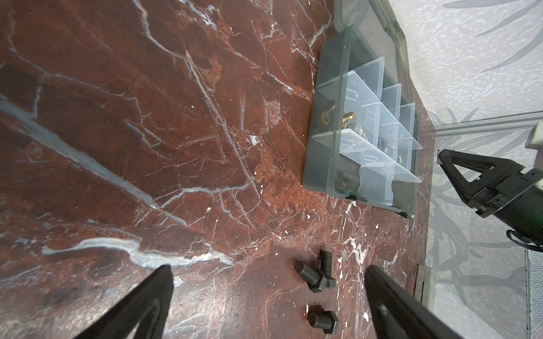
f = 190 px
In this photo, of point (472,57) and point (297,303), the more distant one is point (472,57).
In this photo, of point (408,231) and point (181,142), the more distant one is point (408,231).
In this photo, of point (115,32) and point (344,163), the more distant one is point (344,163).
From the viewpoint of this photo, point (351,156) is 11.6 in away.
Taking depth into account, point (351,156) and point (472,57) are 18.9 in apart.
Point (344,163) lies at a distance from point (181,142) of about 9.7 in.
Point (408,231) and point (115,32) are 26.0 in apart.
